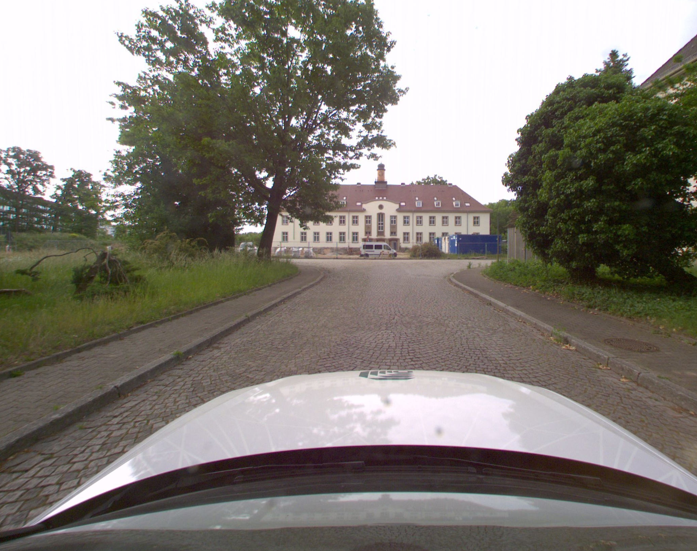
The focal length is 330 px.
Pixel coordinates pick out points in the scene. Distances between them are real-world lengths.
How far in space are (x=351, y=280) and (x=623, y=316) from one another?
1038 centimetres

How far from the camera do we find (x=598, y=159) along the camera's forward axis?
22.6 feet

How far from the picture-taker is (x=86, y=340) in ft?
17.6

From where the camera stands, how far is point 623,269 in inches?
310

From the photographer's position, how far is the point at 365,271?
66.7 ft

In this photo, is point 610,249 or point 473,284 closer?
point 610,249

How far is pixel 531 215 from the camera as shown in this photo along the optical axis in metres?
9.83

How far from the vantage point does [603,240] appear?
739 centimetres

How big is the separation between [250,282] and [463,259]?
2814 cm

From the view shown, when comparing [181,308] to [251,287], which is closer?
[181,308]

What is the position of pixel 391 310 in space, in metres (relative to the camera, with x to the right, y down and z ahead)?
(1.07, 0.80, 7.86)

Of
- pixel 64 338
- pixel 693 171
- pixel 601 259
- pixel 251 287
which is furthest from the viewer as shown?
pixel 251 287

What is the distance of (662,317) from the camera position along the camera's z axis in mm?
5513

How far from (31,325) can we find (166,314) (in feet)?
6.60

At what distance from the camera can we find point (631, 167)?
6.51 metres

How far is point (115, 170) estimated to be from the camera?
28.5m

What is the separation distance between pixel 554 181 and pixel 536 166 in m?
1.64

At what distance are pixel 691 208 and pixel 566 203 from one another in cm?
449

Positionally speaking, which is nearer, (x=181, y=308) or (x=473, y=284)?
(x=181, y=308)

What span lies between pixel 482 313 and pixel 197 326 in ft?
19.6

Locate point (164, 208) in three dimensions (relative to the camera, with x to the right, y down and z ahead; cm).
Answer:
(-1354, -506, 2569)

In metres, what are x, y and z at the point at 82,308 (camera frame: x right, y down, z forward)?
(-4.96, 0.58, 6.87)

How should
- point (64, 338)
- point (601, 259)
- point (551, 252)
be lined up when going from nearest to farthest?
point (64, 338)
point (601, 259)
point (551, 252)
